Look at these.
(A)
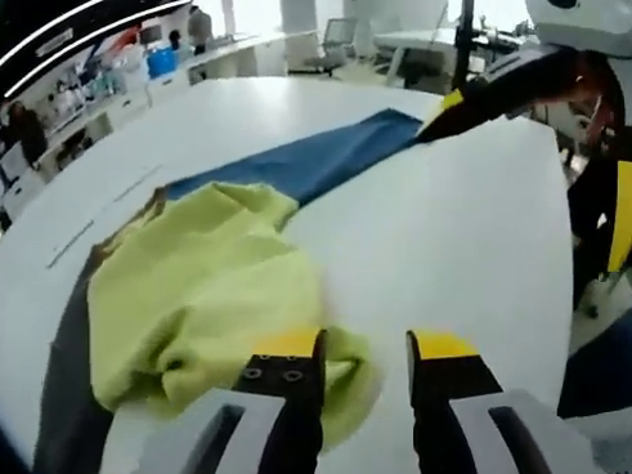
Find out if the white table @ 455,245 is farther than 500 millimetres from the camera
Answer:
no
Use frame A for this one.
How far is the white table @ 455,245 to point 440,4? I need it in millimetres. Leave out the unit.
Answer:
4442
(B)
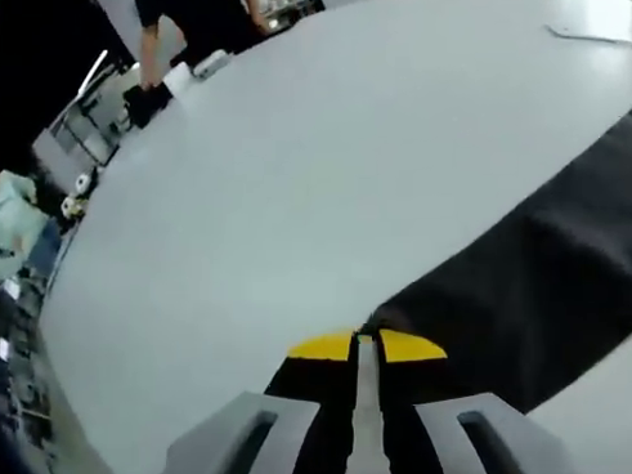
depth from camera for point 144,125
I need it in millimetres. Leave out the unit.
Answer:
871
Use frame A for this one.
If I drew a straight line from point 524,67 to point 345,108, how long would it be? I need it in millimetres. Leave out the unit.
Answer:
370
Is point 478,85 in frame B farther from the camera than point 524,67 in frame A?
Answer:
yes
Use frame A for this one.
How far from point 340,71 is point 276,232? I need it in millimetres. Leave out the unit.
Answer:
3110
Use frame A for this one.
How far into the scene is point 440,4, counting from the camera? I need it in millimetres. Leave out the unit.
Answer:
2593
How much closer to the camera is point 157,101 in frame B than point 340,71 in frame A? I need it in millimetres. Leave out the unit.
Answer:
1901
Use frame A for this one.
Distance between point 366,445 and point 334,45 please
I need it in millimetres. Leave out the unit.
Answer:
3329
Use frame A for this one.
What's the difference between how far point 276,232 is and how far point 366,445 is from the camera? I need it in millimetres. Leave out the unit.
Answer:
124
